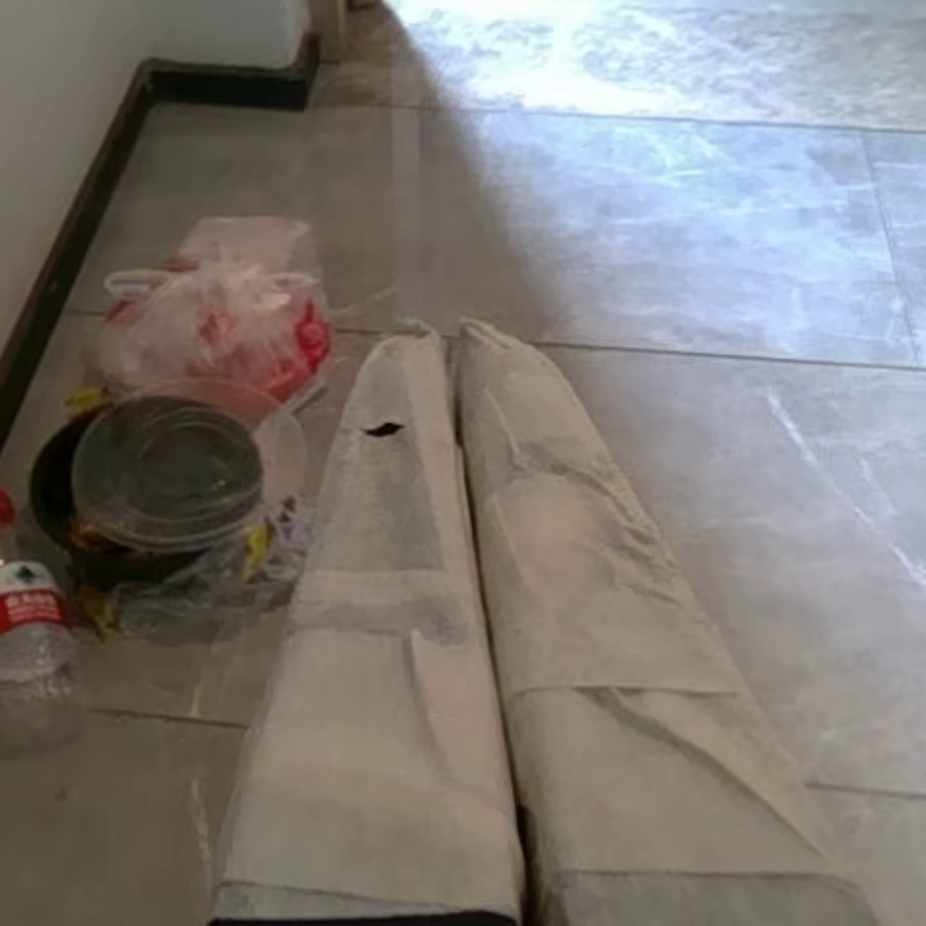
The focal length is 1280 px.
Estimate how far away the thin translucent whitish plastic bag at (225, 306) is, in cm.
105.8
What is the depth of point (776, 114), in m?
1.374
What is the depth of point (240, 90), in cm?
141.5
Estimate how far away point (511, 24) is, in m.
1.535
